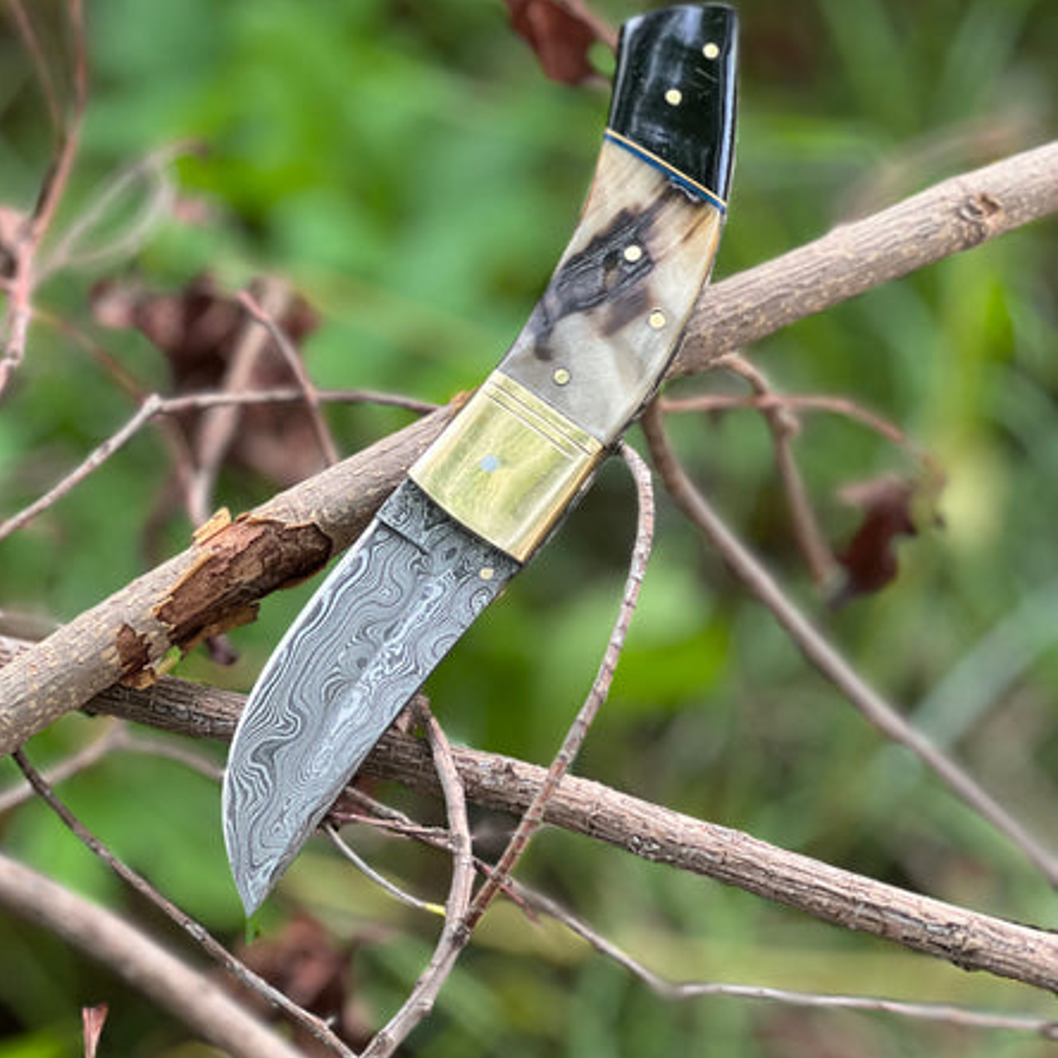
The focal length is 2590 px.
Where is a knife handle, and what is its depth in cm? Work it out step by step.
Pixel: (606, 287)
Edge pixels: (492, 539), (730, 10)
Apparent span = √((730 − 492)² + (539 − 10)²) = 580 px
Physical span ≈ 9.7 cm
Distance from the camera = focal length × physical span / apparent span = 2590 × 9.7 / 580 = 43.3 cm
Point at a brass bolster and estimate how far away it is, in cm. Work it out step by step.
Pixel: (508, 465)
Edge pixels: (444, 508), (573, 422)
Apparent span = √((573 − 444)² + (508 − 422)²) = 155 px
Physical span ≈ 2.5 cm
Distance from the camera = focal length × physical span / apparent span = 2590 × 2.5 / 155 = 41.8 cm
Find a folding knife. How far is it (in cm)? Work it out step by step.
Pixel: (503, 442)
Edge pixels: (239, 892), (732, 13)
Apparent span = √((732 − 239)² + (892 − 13)²) = 1008 px
Physical span ≈ 16.6 cm
Distance from the camera = focal length × physical span / apparent span = 2590 × 16.6 / 1008 = 42.7 cm
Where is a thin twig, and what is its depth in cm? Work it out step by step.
Pixel: (594, 692)
Edge pixels: (475, 920), (646, 468)
Apparent span = √((646 − 475)² + (920 − 468)²) = 483 px
Physical span ≈ 7.3 cm
Distance from the camera = focal length × physical span / apparent span = 2590 × 7.3 / 483 = 39.1 cm
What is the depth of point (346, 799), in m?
0.429
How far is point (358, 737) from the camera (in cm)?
42.0
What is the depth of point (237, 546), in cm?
42.0
